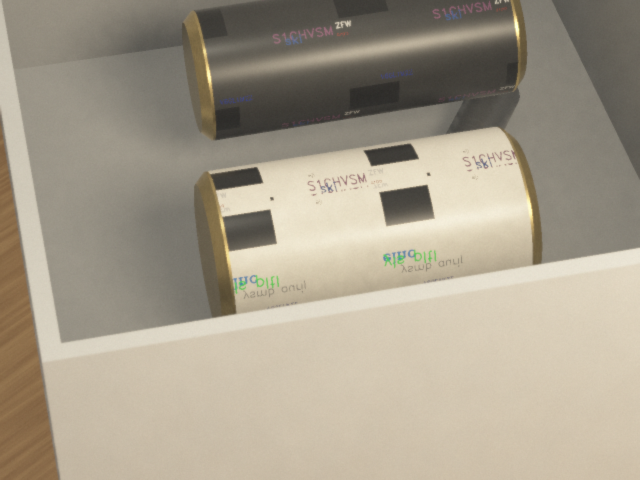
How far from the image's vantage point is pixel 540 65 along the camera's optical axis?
0.887 metres

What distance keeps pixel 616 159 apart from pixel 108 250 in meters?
0.216

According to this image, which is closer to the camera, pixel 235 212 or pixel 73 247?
pixel 235 212

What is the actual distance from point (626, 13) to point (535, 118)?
0.224ft

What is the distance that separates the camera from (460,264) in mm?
741

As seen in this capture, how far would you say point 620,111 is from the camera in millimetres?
845

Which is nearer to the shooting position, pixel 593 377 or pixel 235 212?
pixel 593 377

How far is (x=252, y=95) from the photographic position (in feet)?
2.600

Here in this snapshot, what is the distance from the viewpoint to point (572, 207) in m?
0.823

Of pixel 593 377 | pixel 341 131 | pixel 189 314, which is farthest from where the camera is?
pixel 341 131

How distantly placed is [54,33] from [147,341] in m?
0.424

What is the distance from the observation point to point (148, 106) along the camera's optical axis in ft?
2.853

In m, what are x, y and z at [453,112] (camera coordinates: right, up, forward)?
(0.057, 0.055, 0.865)

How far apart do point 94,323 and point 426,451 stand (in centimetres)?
27.7

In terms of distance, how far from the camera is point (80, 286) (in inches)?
31.22

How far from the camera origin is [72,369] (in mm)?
477

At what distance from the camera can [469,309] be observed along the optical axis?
19.41 inches

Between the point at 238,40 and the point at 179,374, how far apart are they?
32.4cm

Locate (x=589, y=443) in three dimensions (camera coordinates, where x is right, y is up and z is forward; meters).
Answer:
(0.072, -0.055, 0.541)

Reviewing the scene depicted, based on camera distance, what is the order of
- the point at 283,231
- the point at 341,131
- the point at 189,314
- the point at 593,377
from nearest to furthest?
1. the point at 593,377
2. the point at 283,231
3. the point at 189,314
4. the point at 341,131

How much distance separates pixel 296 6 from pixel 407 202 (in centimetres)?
11.1

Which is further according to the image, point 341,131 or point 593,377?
point 341,131

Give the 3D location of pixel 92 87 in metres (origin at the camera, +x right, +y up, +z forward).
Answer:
(-0.099, 0.067, 0.879)
